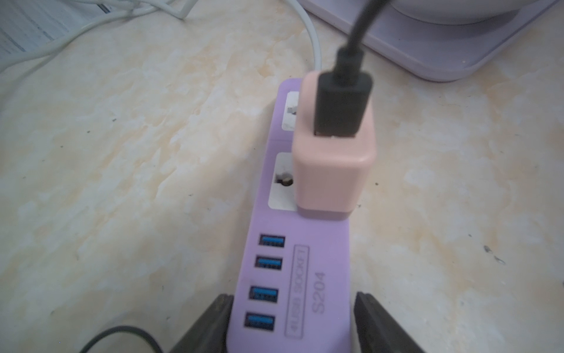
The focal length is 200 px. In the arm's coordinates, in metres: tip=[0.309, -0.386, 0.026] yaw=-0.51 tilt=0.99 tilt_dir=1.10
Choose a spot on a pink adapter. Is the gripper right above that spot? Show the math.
Pink adapter: pixel (332, 161)
Going straight down, the gripper lands at: (284, 292)
Offset right in the picture ≈ 0.019 m
Offset up in the picture ≈ 0.032 m
Picture right, in the arm's axes = (cos(yaw), sin(yaw)) = (cos(-0.51), sin(-0.51)) = (0.873, -0.488)
Picture up, in the arm's axes = (-sin(yaw), cos(yaw)) = (0.488, 0.873)
Move = offset right * picture right + offset up * picture up = 0.019 * (0.873, -0.488) + 0.032 * (0.488, 0.873) = (0.032, 0.019) m
Target = tip + move = (0.309, -0.386) + (0.032, 0.019) = (0.341, -0.367) m
Length of the move = sqrt(0.032^2 + 0.019^2) = 0.037 m
Lined up (within 0.02 m)? 0.037 >= 0.02, so no
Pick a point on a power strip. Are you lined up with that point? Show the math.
Power strip: pixel (290, 311)
Going straight down, the gripper lands at: (284, 292)
Offset right in the picture ≈ 0.003 m
Offset up in the picture ≈ -0.007 m
Picture right, in the arm's axes = (cos(yaw), sin(yaw)) = (cos(-0.51), sin(-0.51)) = (0.873, -0.488)
Picture up, in the arm's axes = (-sin(yaw), cos(yaw)) = (0.488, 0.873)
Move = offset right * picture right + offset up * picture up = 0.003 * (0.873, -0.488) + (-0.007) * (0.488, 0.873) = (-0.001, -0.008) m
Target = tip + move = (0.309, -0.386) + (-0.001, -0.008) = (0.308, -0.394) m
Length of the move = sqrt((-0.001)^2 + (-0.008)^2) = 0.008 m
Lined up (within 0.02 m)? 0.008 < 0.02, so yes
